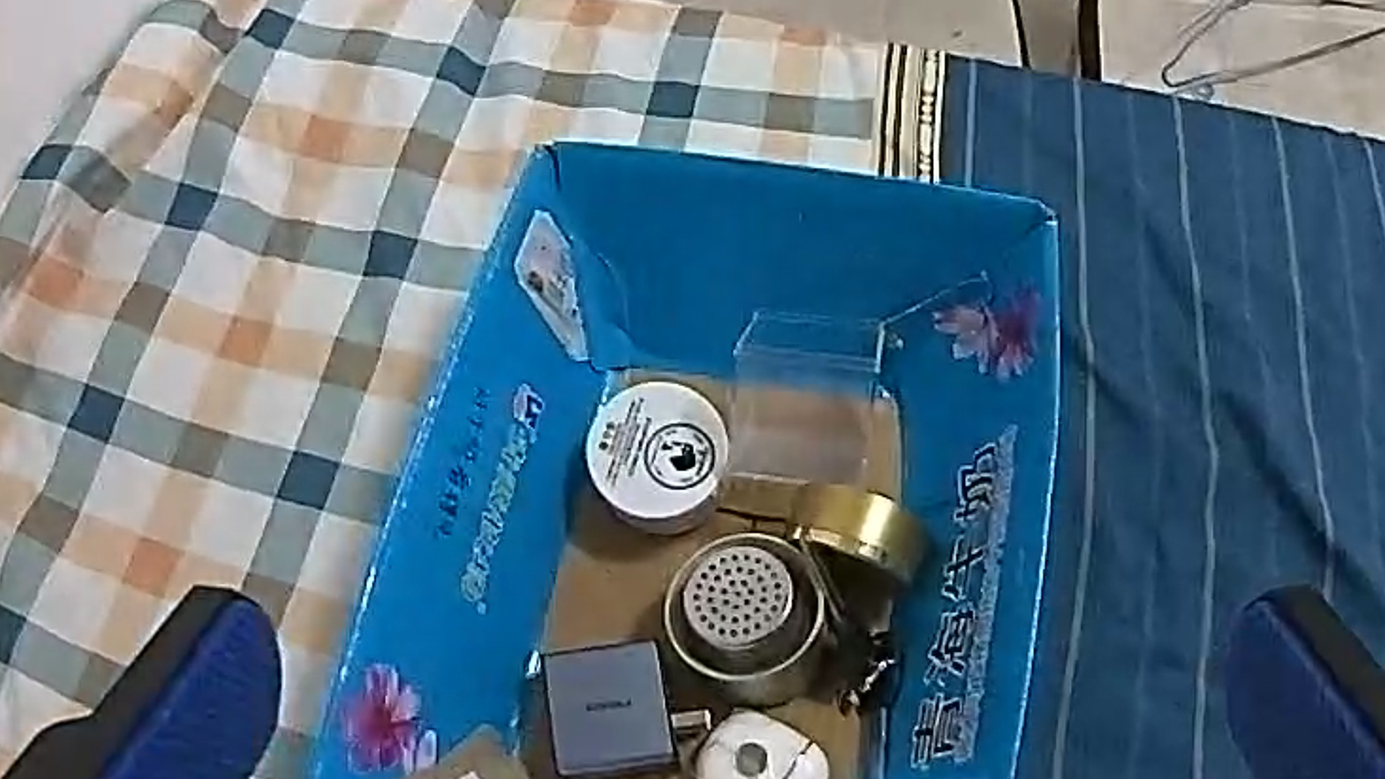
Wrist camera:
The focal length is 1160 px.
**What's the straight distance from the open blue cardboard box @ (458, 460) over to the gold tape roll @ (864, 532)? Answer in mm.**
Around 185 mm.

**Does the white round tin fit in 96 mm of space side to side?**
Yes.

**What is the Euclidean distance between the metal perforated cylinder @ (745, 617) and the grey square block @ (603, 711)? Answer in mm.**
Around 78 mm.

